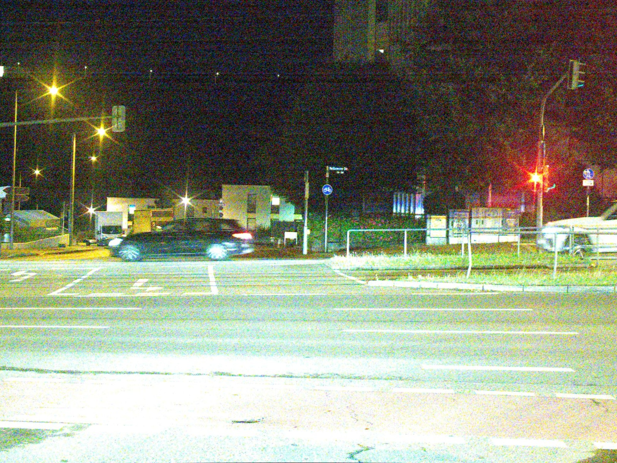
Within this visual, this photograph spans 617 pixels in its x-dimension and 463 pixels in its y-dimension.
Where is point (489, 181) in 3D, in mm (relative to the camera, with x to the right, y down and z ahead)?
(7013, -1915, 51256)

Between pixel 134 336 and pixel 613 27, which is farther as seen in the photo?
pixel 613 27

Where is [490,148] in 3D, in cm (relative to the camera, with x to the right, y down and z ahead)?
(749, -340, 5454)

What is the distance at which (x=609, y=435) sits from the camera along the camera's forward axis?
9780mm

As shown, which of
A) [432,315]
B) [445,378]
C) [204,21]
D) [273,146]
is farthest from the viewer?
[273,146]

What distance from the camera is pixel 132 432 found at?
9.28 meters

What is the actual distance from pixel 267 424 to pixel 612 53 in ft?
153

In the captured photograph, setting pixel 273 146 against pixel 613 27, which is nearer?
pixel 613 27

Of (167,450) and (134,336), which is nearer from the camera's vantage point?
(167,450)

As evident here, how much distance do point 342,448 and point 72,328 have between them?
8708 mm

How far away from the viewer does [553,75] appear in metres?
51.9

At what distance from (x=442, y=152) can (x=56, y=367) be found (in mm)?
42055

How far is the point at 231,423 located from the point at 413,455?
62.8 inches

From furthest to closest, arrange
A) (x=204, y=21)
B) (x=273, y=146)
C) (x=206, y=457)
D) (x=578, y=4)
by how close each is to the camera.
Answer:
(x=273, y=146) > (x=578, y=4) > (x=204, y=21) > (x=206, y=457)

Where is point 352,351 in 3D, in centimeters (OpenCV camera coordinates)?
(49, 134, 1483)

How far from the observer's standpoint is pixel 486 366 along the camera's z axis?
542 inches

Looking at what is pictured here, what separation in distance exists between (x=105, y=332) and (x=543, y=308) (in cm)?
741

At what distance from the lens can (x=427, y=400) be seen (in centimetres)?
1130

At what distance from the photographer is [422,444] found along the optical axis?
9.12m

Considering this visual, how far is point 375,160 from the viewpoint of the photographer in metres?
57.7

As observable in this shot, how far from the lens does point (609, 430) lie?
393 inches

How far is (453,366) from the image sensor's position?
45.1 ft

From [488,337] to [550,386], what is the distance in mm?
4278
